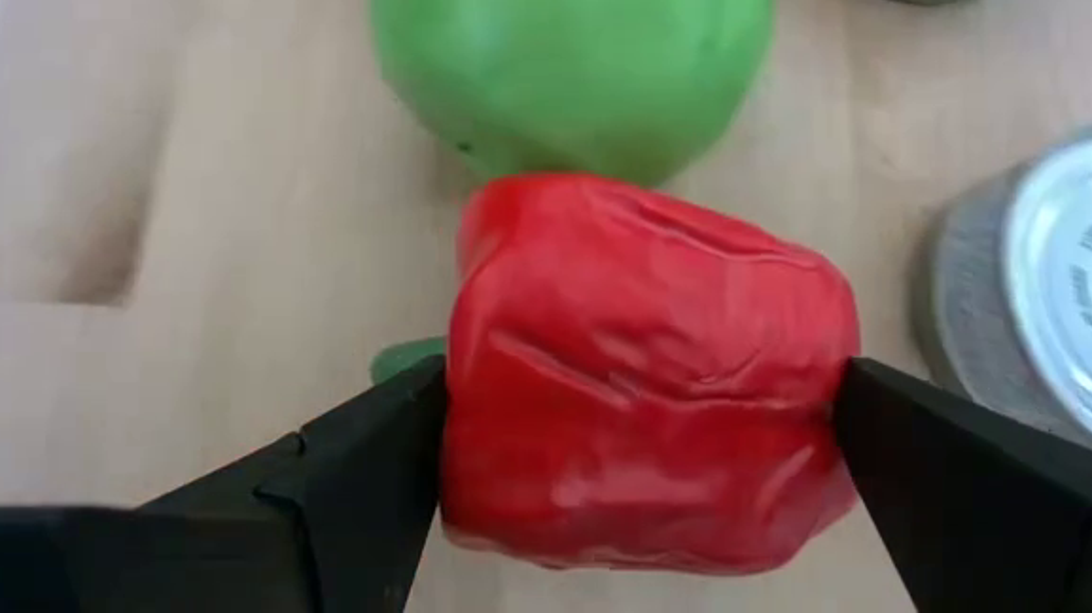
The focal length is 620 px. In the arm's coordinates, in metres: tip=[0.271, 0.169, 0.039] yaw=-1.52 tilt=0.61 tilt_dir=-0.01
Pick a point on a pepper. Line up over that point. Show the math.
Pepper: at (648, 379)
Spot straight below the gripper: (641, 382)
Gap right in the image: about -0.001 m
Gap up in the image: about -0.002 m
Image right, in the arm's axes = (cos(yaw), sin(yaw)) = (cos(-1.52), sin(-1.52)) = (0.051, -0.999)
Image up, in the arm's axes = (-sin(yaw), cos(yaw)) = (0.999, 0.051)
Move = gap right * image right + gap up * image up = -0.001 * (0.051, -0.999) + (-0.002) * (0.999, 0.051) = (-0.002, 0.001) m
Goal = tip + move = (0.271, 0.169) + (-0.002, 0.001) = (0.269, 0.170) m
Distance to move = sqrt((-0.002)^2 + 0.001^2) = 0.002 m
Already lined up (within 0.02 m)? 0.002 < 0.02, so yes
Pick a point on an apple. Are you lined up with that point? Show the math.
Apple: at (570, 46)
Spot straight below the gripper: (641, 382)
Gap right in the image: about -0.013 m
Gap up in the image: about 0.057 m
Image right, in the arm's axes = (cos(yaw), sin(yaw)) = (cos(-1.52), sin(-1.52)) = (0.051, -0.999)
Image up, in the arm's axes = (-sin(yaw), cos(yaw)) = (0.999, 0.051)
Move = gap right * image right + gap up * image up = -0.013 * (0.051, -0.999) + 0.057 * (0.999, 0.051) = (0.056, 0.016) m
Goal = tip + move = (0.271, 0.169) + (0.056, 0.016) = (0.327, 0.185) m
Distance to move = sqrt(0.056^2 + 0.016^2) = 0.058 m
Lined up (within 0.02 m)? 0.058 >= 0.02, so no
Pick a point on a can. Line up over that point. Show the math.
Can: at (1081, 301)
Spot straight below the gripper: (641, 382)
Gap right in the image: about 0.101 m
Gap up in the image: about 0.019 m
Image right, in the arm's axes = (cos(yaw), sin(yaw)) = (cos(-1.52), sin(-1.52)) = (0.051, -0.999)
Image up, in the arm's axes = (-sin(yaw), cos(yaw)) = (0.999, 0.051)
Move = gap right * image right + gap up * image up = 0.101 * (0.051, -0.999) + 0.019 * (0.999, 0.051) = (0.024, -0.100) m
Goal = tip + move = (0.271, 0.169) + (0.024, -0.100) = (0.295, 0.069) m
Distance to move = sqrt(0.024^2 + (-0.100)^2) = 0.103 m
Already lined up (within 0.02 m)? 0.103 >= 0.02, so no
